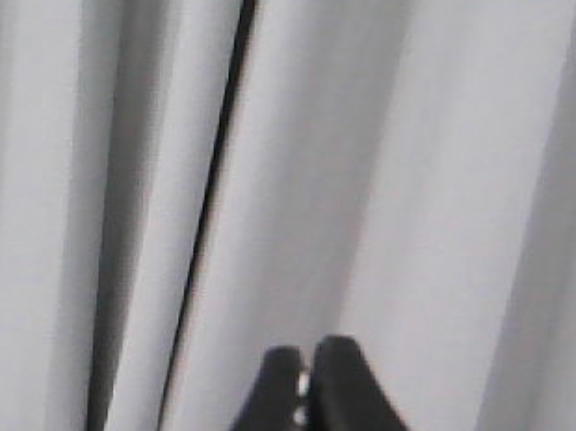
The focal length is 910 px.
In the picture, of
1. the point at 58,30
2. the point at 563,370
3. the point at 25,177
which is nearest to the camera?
the point at 58,30

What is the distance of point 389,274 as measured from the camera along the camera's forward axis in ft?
2.261

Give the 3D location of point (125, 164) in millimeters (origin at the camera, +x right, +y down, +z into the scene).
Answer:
(-116, -37, 655)

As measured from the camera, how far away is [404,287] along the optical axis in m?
0.687

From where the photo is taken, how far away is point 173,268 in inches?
25.66

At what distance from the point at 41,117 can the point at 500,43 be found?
1.036 feet

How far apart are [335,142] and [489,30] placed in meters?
0.134

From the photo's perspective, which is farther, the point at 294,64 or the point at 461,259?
the point at 461,259

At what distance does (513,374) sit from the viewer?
0.704 m

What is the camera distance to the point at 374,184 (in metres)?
0.678

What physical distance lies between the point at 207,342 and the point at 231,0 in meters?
0.245

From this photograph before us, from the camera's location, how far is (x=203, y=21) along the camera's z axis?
596 millimetres

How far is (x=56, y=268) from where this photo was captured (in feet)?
2.117

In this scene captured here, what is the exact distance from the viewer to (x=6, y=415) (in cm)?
69.6

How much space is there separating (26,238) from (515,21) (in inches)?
14.54

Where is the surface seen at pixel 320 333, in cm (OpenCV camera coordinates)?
(2.5, 9.1, 71.7)

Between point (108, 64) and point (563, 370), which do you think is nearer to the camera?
point (108, 64)

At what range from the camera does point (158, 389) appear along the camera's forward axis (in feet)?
2.256

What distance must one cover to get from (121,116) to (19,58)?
78 mm

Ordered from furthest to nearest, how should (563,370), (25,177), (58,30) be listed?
(563,370), (25,177), (58,30)

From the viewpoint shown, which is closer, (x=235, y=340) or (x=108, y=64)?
(x=108, y=64)

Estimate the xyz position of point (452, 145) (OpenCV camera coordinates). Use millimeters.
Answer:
(117, -50, 648)

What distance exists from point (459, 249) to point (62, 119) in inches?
11.58
